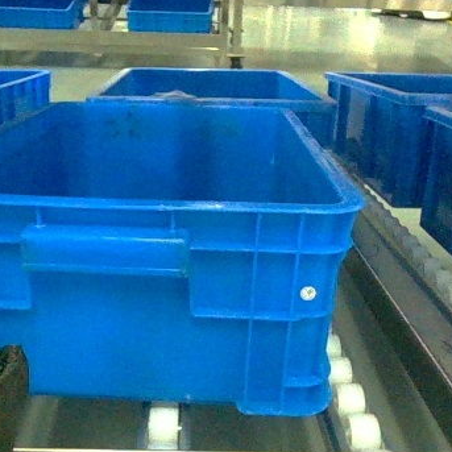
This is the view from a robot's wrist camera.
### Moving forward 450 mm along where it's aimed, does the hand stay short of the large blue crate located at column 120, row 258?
no

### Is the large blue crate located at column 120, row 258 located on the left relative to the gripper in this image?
yes

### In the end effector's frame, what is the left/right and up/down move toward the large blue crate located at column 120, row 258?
57 mm to the left, 94 mm down

